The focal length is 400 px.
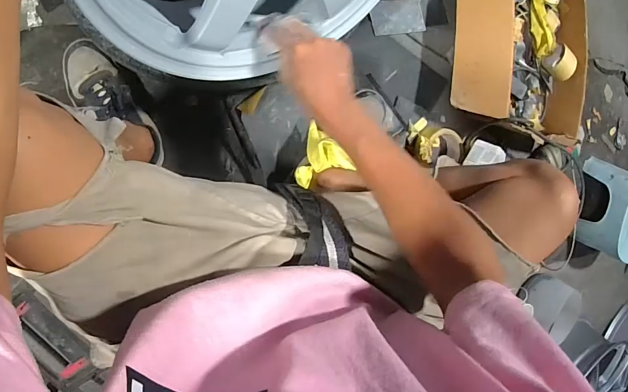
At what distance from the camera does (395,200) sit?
41.1 cm

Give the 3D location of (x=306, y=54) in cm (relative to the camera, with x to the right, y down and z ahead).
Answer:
(-0.3, -15.6, 42.4)

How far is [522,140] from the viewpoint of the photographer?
987 millimetres

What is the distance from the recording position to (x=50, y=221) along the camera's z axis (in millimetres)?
230

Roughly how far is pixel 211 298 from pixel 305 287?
0.107 meters

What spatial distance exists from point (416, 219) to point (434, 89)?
1.658 feet

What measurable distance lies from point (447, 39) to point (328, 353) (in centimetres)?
72.7

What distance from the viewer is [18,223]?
21.3 centimetres

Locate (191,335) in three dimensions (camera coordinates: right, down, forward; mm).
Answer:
(-85, 101, 266)

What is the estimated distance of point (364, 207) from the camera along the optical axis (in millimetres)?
528

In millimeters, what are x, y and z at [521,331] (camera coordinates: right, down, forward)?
(167, 100, 269)

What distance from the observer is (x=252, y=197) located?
18.44 inches

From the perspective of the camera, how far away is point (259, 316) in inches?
12.87

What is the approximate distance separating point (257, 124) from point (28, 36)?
0.475 meters

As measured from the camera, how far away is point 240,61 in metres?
0.468

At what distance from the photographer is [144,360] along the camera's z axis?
0.708ft
